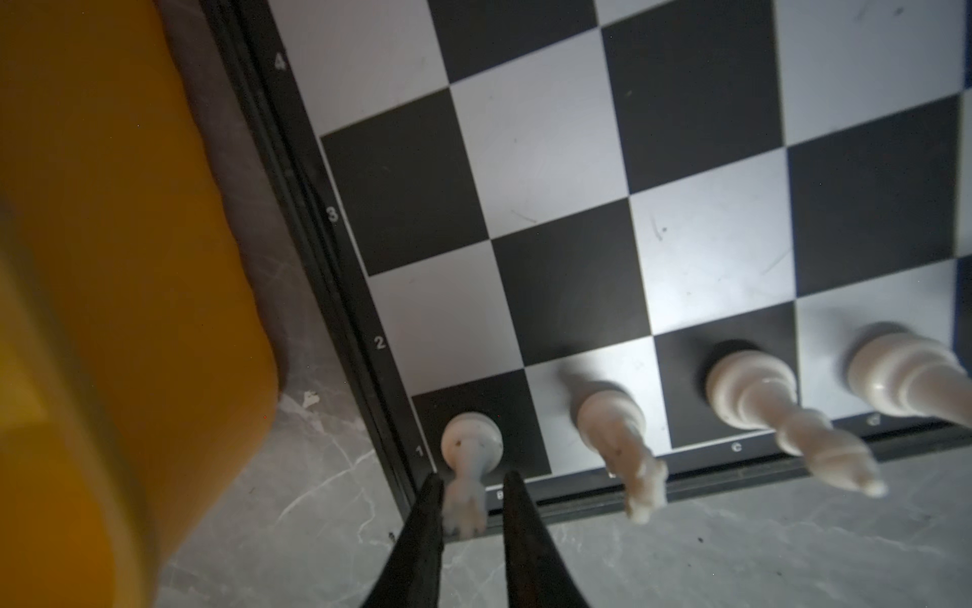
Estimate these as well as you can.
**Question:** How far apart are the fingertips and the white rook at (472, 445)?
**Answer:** about 12mm

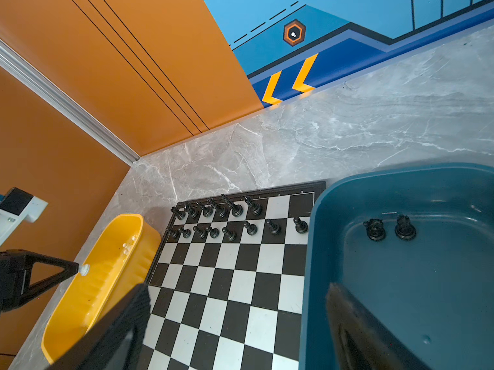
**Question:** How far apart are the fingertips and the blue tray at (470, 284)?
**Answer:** about 225mm

